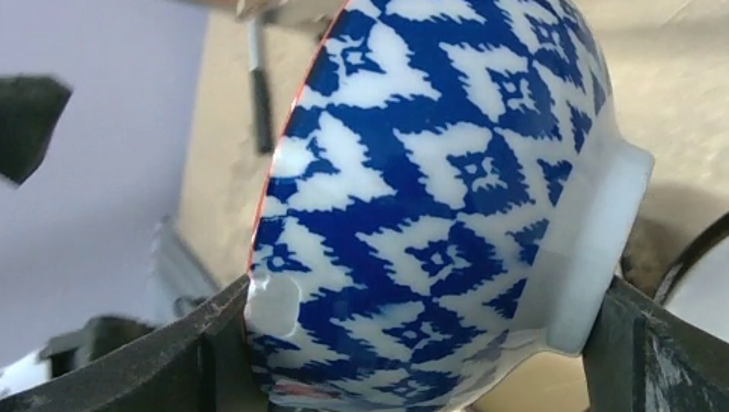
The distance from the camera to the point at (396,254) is 99 millimetres.
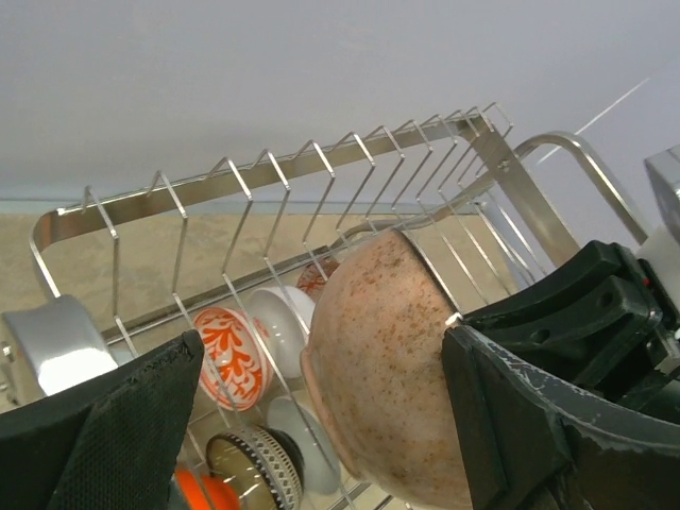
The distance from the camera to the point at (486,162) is 420 millimetres.
